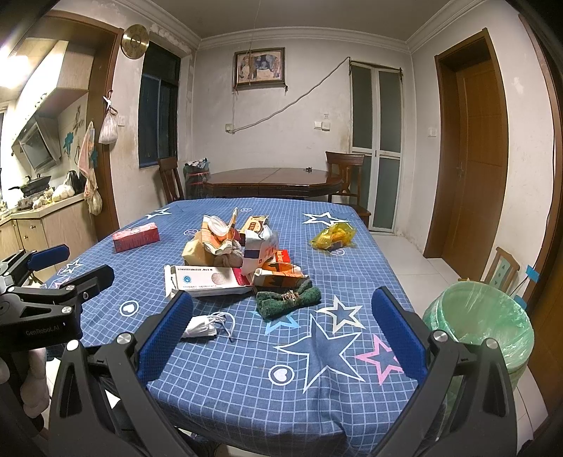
Q: Which is closer to where the photo was taken from, the spot at (152, 77) or the spot at (465, 285)?
A: The spot at (465, 285)
Q: How far back from the lens is the spot at (281, 47) (meters)?
A: 1.74 m
Q: How far away from the viewer does the spot at (429, 197) sit (meters)?
A: 1.77 m
Q: Tell me the distance from the viewpoint to the spot at (218, 100). (in meters)
A: 2.09 m
Q: Does the spot at (325, 252) or the spot at (134, 155) sit farther from the camera?
A: The spot at (134, 155)
Q: Tell me the distance between the spot at (465, 285) and the spot at (429, 197). (in meters)
A: 1.85 m
Q: For the log: distance between the spot at (281, 47) and the spot at (218, 100) (meters)?
A: 0.96 m
Q: How far from the spot at (152, 77) is the spot at (325, 252) (meters)?
A: 2.31 m
